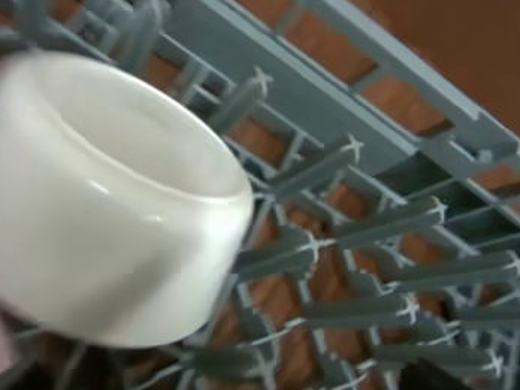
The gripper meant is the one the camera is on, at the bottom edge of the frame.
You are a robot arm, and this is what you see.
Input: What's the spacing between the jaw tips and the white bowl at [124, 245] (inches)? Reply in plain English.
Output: The white bowl is located 2.5 in from the end effector's fingertips.
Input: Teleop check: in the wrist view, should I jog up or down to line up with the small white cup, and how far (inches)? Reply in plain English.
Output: On the wrist cam picture, the small white cup is away from where the fingers aim, vertically, by 0.6 in up.
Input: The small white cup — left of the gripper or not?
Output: yes
